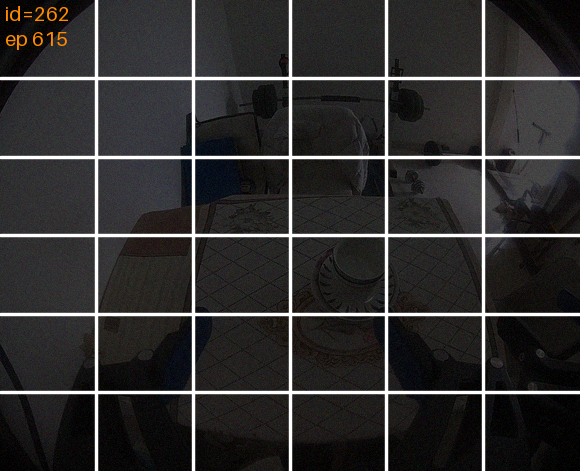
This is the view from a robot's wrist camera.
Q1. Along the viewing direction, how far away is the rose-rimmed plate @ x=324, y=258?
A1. 52.6 cm

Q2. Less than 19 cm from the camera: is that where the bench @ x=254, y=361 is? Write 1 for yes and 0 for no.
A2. 0

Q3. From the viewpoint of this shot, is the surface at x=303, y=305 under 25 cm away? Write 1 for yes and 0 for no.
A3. 0

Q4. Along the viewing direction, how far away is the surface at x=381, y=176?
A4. 166.9 cm

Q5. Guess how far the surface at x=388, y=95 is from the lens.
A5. 171.9 cm

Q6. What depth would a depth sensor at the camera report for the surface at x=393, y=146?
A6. 221.2 cm

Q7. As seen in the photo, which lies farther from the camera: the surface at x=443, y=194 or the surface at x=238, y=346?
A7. The surface at x=443, y=194

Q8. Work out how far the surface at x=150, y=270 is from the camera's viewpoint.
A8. 60.1 cm

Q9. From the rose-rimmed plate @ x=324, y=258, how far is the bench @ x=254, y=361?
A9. 28.9 cm

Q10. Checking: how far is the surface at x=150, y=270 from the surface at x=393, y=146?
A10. 261.9 cm

